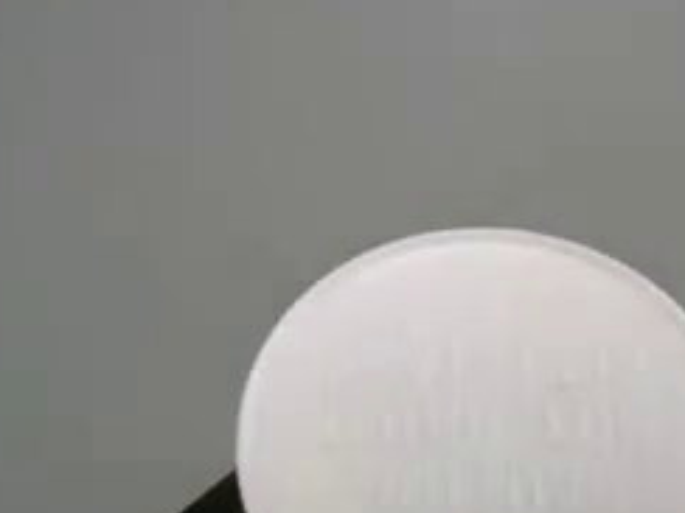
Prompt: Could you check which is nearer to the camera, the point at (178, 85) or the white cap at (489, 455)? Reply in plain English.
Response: It's the white cap at (489, 455).

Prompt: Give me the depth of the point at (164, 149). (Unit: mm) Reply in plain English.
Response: It's 270 millimetres away.

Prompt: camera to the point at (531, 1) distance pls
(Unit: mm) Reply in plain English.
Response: 274 millimetres, roughly.

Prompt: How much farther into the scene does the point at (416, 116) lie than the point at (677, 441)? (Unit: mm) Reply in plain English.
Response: Looks like 180 millimetres.

